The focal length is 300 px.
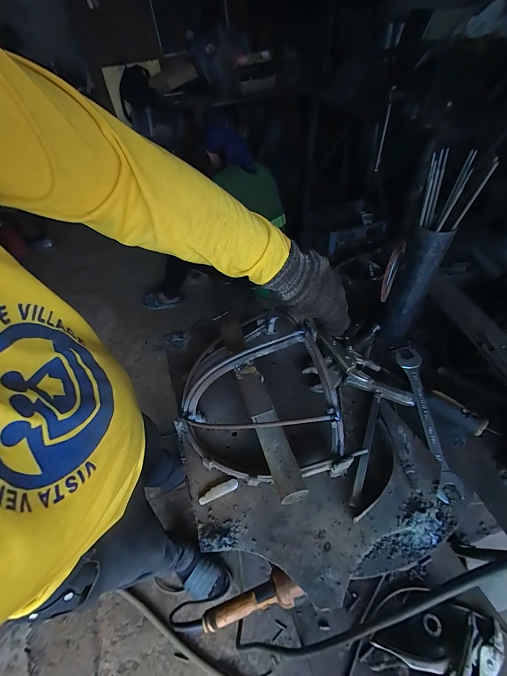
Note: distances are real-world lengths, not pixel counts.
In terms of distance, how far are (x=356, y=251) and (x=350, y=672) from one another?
1.81m

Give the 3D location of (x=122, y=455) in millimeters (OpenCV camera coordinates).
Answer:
(-146, 131, 337)

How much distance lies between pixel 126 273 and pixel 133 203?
64.70 inches

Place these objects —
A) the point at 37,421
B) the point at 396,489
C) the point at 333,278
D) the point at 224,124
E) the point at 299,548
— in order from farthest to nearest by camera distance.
1. the point at 224,124
2. the point at 333,278
3. the point at 396,489
4. the point at 299,548
5. the point at 37,421

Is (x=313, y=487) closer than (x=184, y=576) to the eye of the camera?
Yes

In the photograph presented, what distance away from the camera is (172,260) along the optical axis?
1689 millimetres

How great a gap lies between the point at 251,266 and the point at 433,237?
0.778 feet

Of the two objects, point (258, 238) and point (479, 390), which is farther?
point (479, 390)

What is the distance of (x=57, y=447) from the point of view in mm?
253

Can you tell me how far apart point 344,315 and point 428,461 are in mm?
221

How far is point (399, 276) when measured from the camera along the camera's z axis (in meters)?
0.46

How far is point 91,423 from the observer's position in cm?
28.8

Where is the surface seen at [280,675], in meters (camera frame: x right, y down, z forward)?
(0.073, 0.912, 0.818)

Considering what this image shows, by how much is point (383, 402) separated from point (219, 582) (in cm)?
87.5

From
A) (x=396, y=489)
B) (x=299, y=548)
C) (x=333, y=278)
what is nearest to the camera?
(x=299, y=548)

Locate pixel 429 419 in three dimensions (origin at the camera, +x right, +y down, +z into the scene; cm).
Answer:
(24.5, 11.3, 42.0)

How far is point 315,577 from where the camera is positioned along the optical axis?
12.00 inches

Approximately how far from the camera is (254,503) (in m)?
0.35

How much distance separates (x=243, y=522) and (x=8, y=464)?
0.776 ft

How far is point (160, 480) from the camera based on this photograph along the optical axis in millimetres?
969

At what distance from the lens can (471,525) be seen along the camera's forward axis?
824 mm

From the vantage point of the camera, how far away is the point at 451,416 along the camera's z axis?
16.69 inches

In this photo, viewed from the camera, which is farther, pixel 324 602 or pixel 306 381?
pixel 306 381
